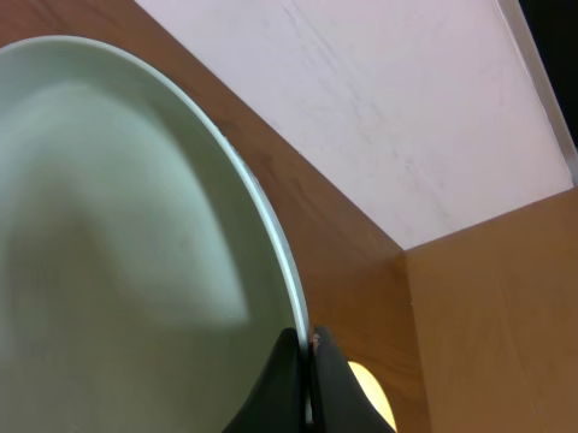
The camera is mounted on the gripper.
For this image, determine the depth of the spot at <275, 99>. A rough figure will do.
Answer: 61cm
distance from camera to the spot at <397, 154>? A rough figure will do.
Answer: 68cm
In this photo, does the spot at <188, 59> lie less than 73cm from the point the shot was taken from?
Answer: Yes
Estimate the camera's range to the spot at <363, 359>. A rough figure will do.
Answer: 59cm
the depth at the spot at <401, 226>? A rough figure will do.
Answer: 84cm
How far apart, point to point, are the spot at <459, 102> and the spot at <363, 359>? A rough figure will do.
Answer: 42cm
